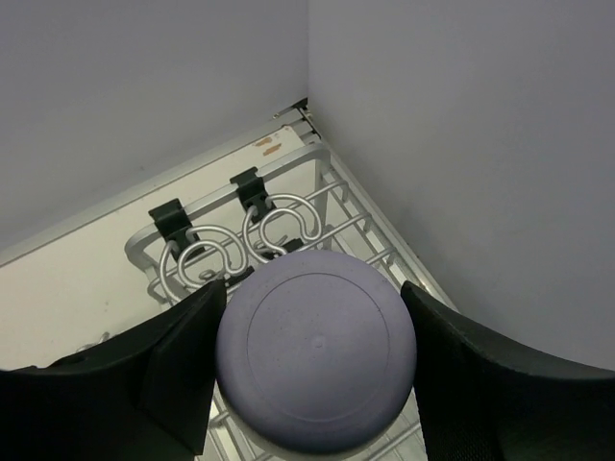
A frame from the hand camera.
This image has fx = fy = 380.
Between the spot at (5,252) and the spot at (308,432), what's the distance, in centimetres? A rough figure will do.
Roughly 57 centimetres

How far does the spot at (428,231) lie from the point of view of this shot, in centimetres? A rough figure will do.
Roughly 47 centimetres

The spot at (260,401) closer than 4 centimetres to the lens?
No

